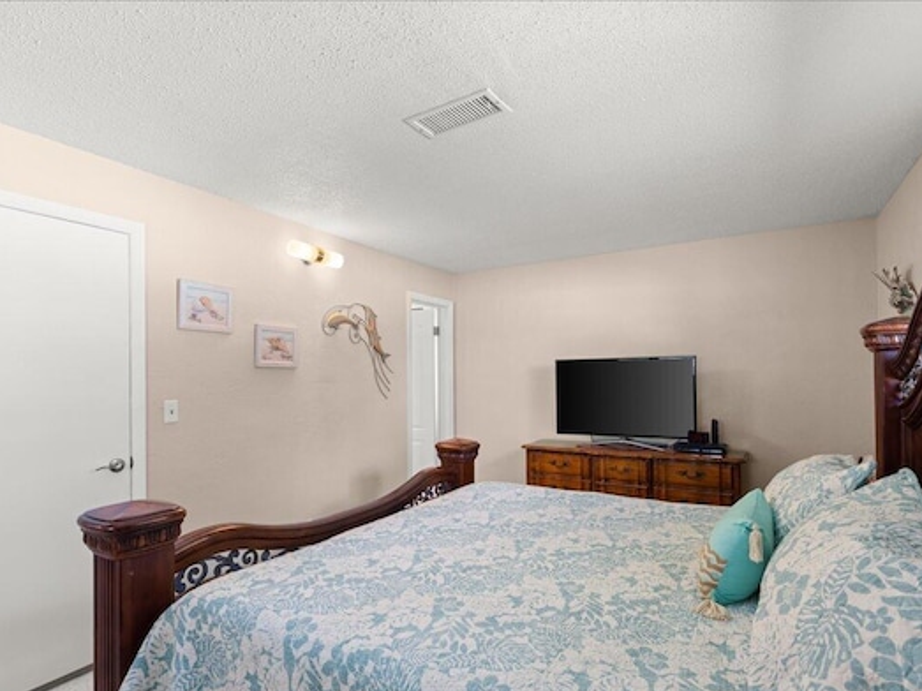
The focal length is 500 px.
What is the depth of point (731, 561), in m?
1.287
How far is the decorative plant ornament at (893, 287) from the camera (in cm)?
274.0
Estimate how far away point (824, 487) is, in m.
1.461
